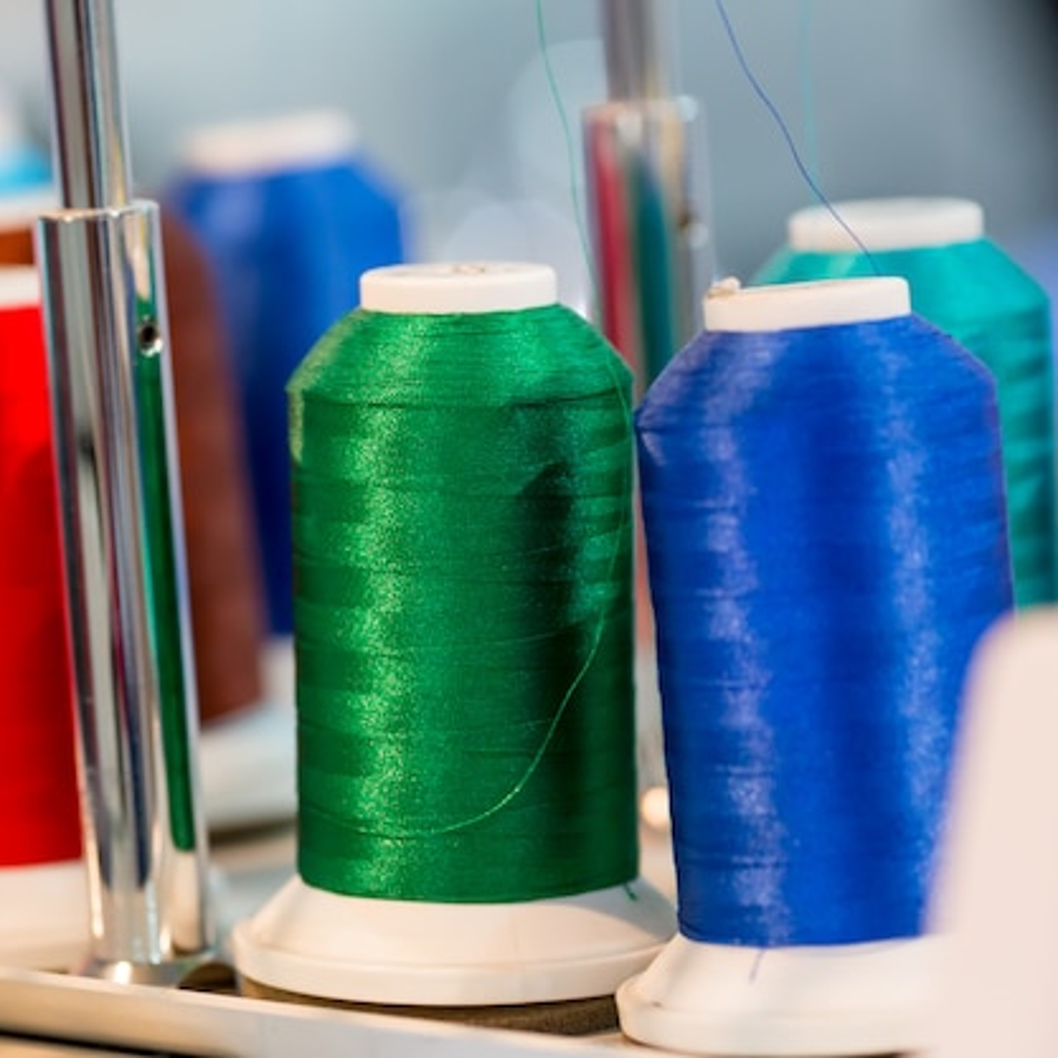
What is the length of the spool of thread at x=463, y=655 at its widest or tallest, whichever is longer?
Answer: approx. 11.0 centimetres
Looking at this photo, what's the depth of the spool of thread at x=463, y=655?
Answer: approx. 62.4 centimetres
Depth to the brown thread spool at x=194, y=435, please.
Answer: approx. 75.9 centimetres
